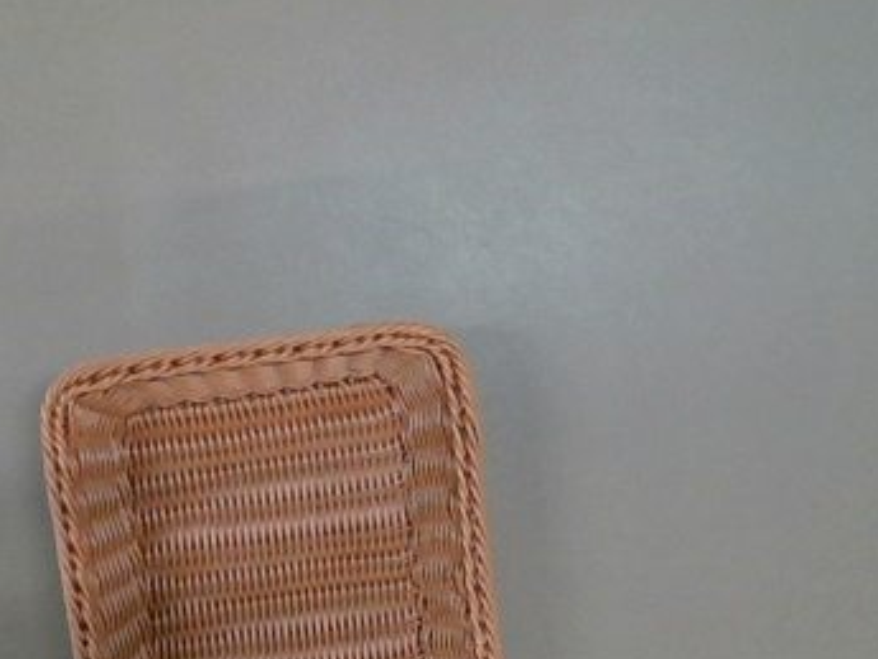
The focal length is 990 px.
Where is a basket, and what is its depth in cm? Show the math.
Position in the image: (82, 632)
Opposite edges: (76, 653), (492, 598)
Span in the image = √((492 − 76)² + (653 − 598)²) = 420 px
Actual span ≈ 24.3 cm
Depth = focal length × actual span ÷ span in the image = 990 × 24.3 ÷ 420 = 57.3 cm
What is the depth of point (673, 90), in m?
0.599
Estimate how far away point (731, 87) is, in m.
0.599
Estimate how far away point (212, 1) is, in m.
0.591
